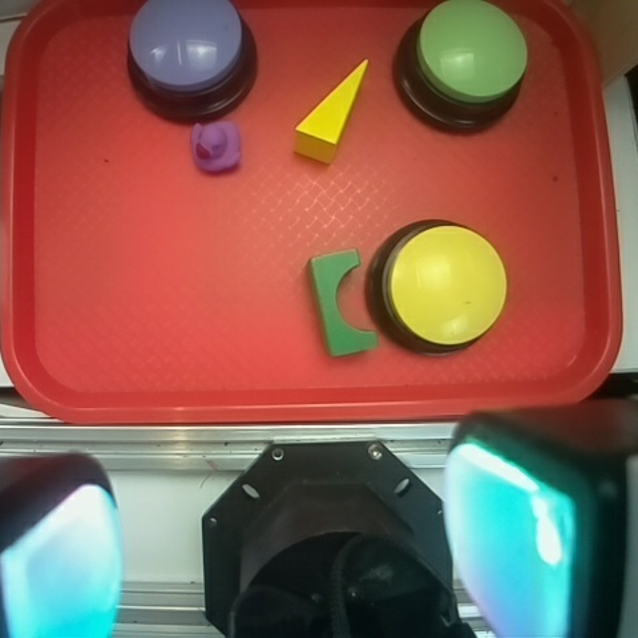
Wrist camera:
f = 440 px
<question>Could you tell me the width of the tiny purple rubber duck at (215, 142)? Round it. Write numbers in words.</question>
<answer>Three centimetres</answer>
